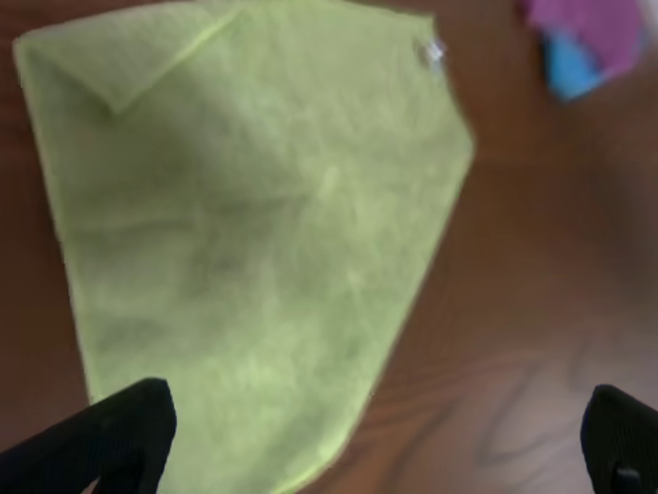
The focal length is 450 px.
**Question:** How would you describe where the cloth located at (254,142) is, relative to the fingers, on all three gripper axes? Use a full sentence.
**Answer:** The TCP reaches the cloth located at (254,142) after a tool-frame translation of 0.070 metres left, 0.013 metres up and 0.190 metres forward.

